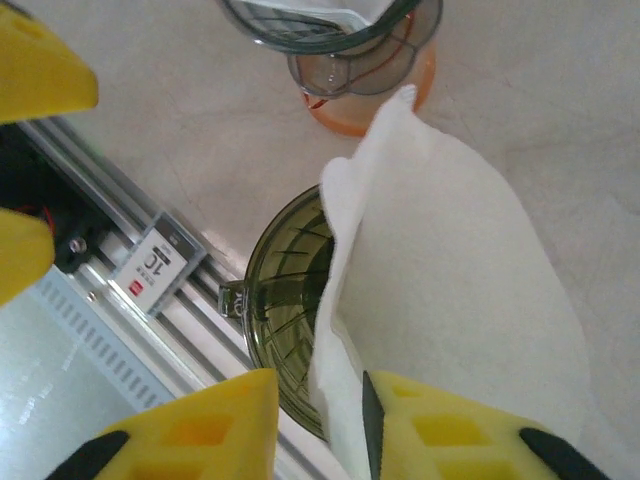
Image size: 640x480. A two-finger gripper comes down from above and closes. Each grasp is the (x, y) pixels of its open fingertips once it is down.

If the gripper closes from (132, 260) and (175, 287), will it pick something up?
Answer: No

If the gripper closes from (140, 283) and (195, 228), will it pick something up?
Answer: No

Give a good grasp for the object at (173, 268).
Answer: [[130, 238], [188, 296]]

